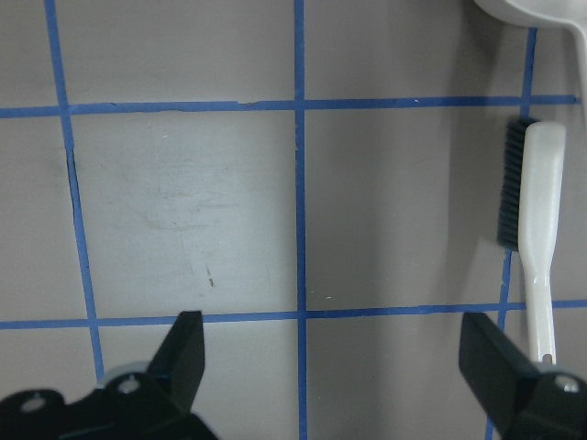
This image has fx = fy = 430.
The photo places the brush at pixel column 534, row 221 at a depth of 0.425 m.
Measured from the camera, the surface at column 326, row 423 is 0.532 m away.
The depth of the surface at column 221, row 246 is 0.472 m.
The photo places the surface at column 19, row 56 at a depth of 0.417 m.
